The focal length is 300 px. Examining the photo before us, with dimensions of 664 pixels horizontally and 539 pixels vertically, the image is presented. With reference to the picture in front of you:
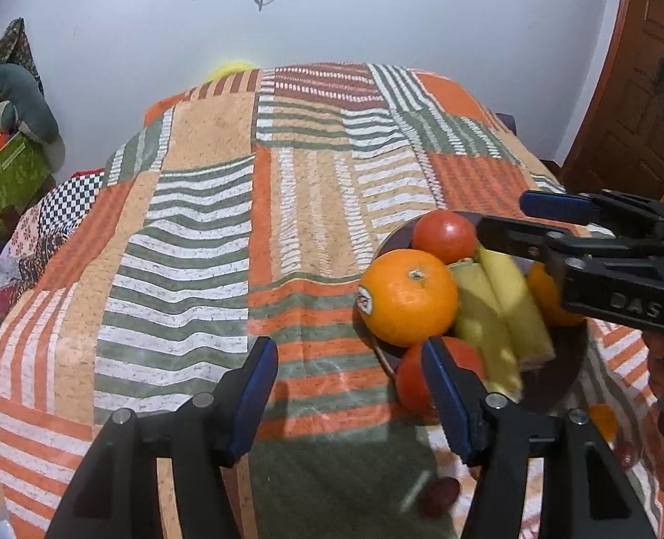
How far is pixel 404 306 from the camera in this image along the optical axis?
0.519 feet

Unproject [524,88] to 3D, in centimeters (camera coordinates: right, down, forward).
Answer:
(106.6, -102.9, 117.4)

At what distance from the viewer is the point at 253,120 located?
13.15 inches

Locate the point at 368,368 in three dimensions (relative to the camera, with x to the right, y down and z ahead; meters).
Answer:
(0.023, 0.064, 0.183)

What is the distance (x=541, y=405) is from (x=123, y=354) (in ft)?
0.96

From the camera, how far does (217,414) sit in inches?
2.92

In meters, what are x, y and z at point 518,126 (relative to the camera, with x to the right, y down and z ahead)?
(1.117, -0.875, 1.385)

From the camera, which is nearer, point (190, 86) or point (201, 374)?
point (201, 374)

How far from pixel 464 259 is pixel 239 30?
115.1cm

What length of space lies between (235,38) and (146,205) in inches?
38.60

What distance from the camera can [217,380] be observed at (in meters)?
0.17

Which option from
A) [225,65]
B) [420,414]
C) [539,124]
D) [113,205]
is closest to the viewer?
[420,414]

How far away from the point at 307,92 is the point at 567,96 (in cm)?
196.0

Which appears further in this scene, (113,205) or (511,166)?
(511,166)

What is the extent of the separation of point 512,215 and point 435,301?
0.20 m

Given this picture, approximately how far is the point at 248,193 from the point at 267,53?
98.6 centimetres

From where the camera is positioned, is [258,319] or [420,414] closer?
[420,414]

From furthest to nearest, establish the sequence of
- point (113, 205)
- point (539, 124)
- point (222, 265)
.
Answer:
point (539, 124), point (113, 205), point (222, 265)

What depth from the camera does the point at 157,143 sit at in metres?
0.32

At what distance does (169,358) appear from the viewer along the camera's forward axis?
18.2cm

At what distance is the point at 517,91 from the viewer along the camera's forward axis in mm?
1186

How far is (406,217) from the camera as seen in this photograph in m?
0.27

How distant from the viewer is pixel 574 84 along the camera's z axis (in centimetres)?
114.3
